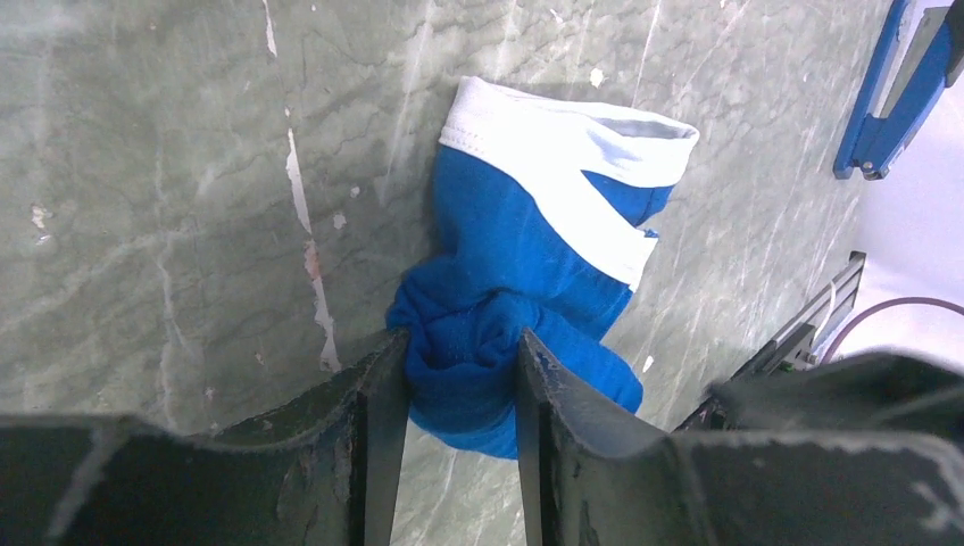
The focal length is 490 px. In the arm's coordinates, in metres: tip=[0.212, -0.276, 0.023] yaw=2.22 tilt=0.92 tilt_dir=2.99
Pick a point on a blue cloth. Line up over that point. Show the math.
Blue cloth: at (507, 281)
Going straight down, the gripper lands at: (460, 333)
Error right in the image ~ 0.008 m
Error up in the image ~ 0.018 m
Image right, in the arm's axes = (cos(yaw), sin(yaw)) = (cos(2.22), sin(2.22)) = (-0.605, 0.797)
Image up, in the arm's axes = (-sin(yaw), cos(yaw)) = (-0.797, -0.605)
Move = error right * image right + error up * image up = 0.008 * (-0.605, 0.797) + 0.018 * (-0.797, -0.605) = (-0.019, -0.005) m
Goal = tip + move = (0.212, -0.276) + (-0.019, -0.005) = (0.193, -0.281) m
Length of the move = sqrt((-0.019)**2 + (-0.005)**2) = 0.01965 m
Lined up already (within 0.02 m)? 0.01965 < 0.02, so yes
